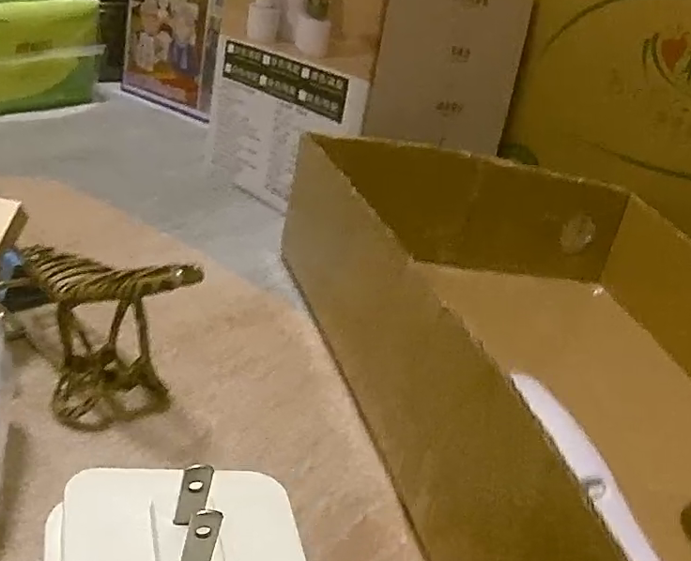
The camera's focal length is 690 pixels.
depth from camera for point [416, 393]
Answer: 20.5 cm
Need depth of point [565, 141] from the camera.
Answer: 42.6 cm
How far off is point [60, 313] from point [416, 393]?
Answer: 11.4 cm
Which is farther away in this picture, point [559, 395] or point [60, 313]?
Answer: point [559, 395]
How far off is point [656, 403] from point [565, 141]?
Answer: 18.1 cm
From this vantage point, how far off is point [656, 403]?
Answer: 31.6 cm
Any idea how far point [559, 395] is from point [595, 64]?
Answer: 21.9 cm
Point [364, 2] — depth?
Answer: 33.6 cm
